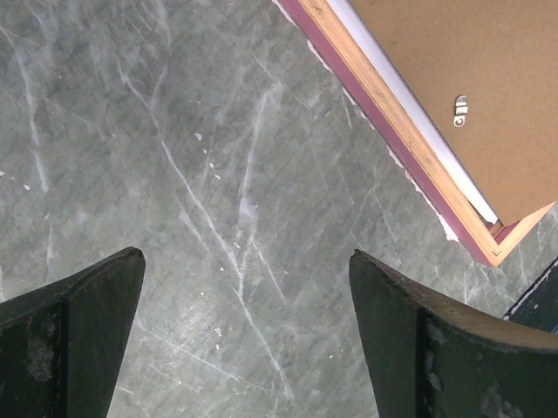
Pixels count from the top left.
Robot self-check: advance 20 centimeters in gripper direction; still short of the small metal clip near 462,104? True or false?

false

Straight-line distance, gripper fingertips to the brown backing board near 531,56? Roughly is fine.

Roughly 26 centimeters.

Quick one: lateral offset from the jaws to the small metal clip near 462,104? Roughly is fine.

Looks like 16 centimeters to the right.

